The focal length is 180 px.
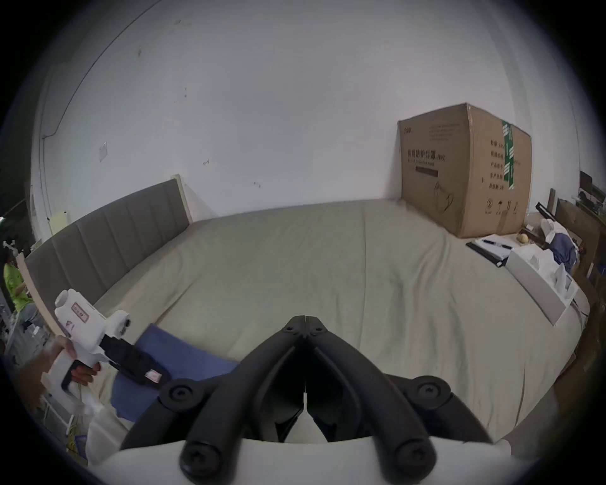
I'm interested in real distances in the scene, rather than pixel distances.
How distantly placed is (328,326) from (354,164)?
0.959 meters

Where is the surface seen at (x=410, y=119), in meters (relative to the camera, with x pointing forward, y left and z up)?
(0.702, -0.578, 0.662)

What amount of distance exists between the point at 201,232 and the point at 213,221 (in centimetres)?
17.3

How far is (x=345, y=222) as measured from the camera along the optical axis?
75.7cm

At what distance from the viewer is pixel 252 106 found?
0.855 m

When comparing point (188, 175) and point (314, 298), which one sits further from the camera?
point (188, 175)

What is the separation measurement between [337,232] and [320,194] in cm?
49.3

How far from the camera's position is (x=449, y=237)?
52.5 cm

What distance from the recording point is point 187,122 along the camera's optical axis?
34.96 inches

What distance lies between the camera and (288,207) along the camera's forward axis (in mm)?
1078

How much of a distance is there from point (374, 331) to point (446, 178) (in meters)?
0.675

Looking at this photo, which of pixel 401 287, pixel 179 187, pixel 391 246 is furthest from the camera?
pixel 179 187

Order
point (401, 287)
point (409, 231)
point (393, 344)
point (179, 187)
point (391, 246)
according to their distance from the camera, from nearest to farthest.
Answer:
point (393, 344) < point (401, 287) < point (391, 246) < point (409, 231) < point (179, 187)

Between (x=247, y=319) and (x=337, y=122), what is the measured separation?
3.476ft

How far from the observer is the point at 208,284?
1.548 ft

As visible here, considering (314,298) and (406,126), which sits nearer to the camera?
(314,298)

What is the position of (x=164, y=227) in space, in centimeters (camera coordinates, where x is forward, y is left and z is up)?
(91.6, 87.0, 9.9)

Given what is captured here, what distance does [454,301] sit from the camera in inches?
11.36

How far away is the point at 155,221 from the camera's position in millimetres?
837

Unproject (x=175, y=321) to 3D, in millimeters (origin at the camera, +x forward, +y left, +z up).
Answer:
(343, 314, -195)

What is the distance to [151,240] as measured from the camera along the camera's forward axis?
80.1 centimetres

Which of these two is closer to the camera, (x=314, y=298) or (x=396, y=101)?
(x=314, y=298)

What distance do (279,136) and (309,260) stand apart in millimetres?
812
